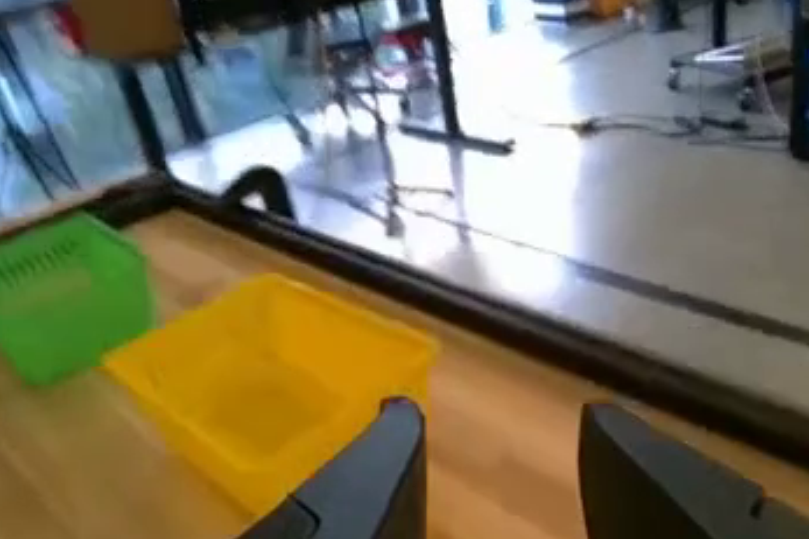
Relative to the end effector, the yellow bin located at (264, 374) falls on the left.
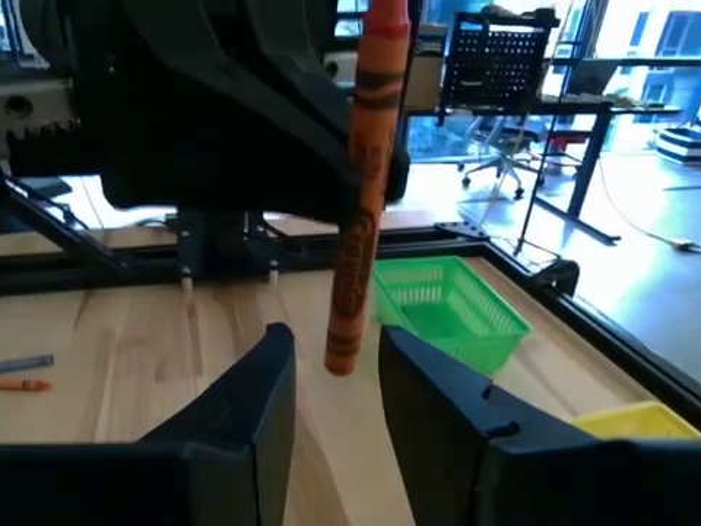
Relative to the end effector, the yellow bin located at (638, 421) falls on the right.
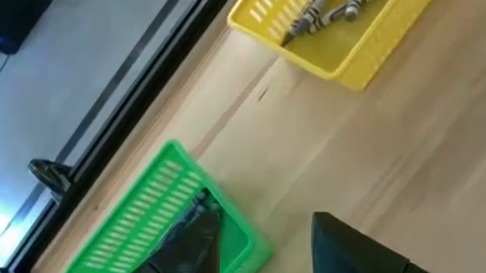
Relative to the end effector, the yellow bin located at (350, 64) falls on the right.
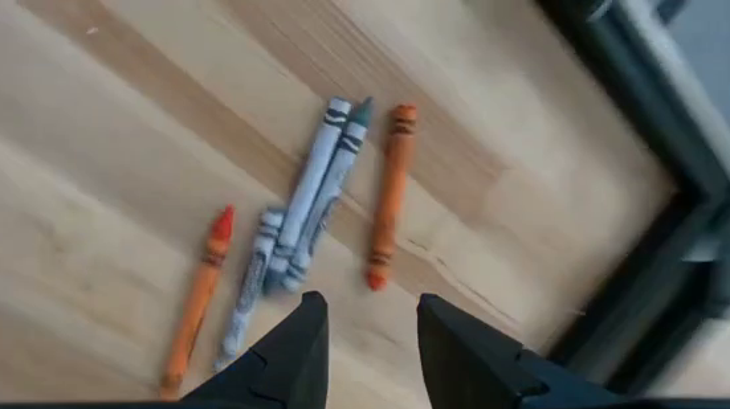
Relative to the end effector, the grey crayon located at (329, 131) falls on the left.
